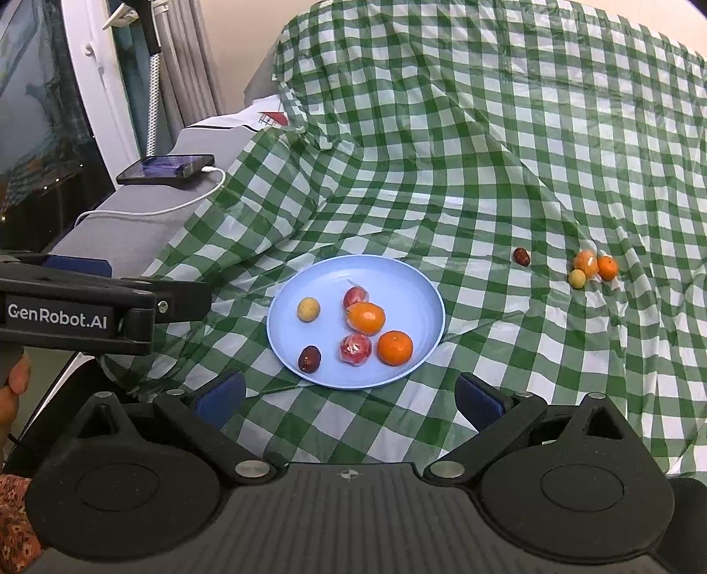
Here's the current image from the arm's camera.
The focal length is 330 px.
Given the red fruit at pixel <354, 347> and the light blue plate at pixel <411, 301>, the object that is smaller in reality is the red fruit.
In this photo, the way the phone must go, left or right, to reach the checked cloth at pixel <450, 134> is right.
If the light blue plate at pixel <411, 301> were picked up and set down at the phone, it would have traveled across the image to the left.
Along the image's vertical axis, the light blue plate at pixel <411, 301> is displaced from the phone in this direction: down.
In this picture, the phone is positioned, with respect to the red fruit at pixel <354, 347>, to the left.
